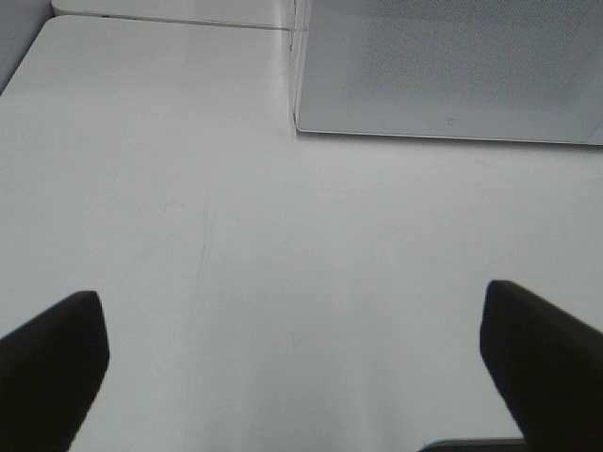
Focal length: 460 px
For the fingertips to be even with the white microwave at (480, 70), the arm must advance 391 mm.
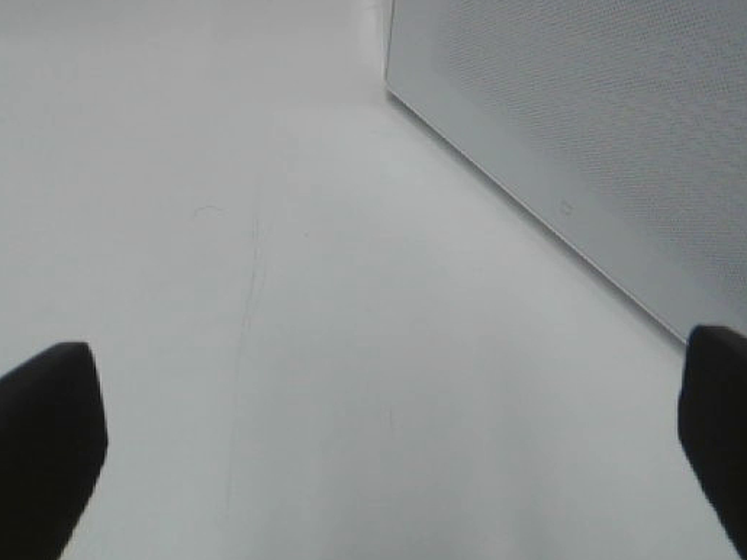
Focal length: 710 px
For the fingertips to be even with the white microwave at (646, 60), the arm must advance 258 mm.
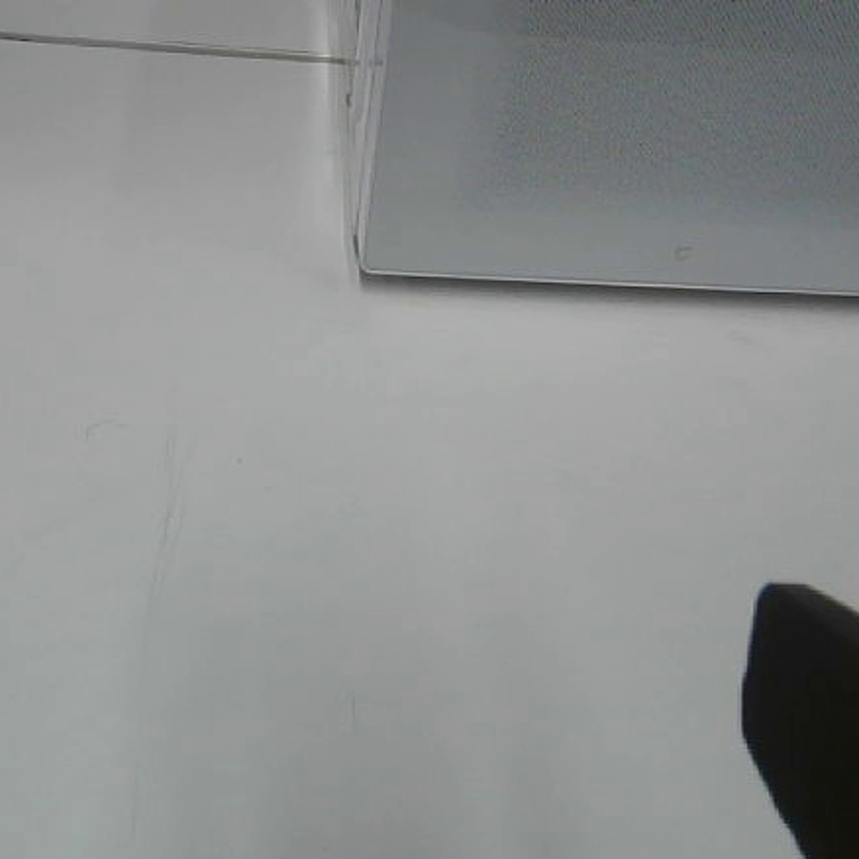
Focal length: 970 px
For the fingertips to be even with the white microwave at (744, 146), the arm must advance 391 mm.
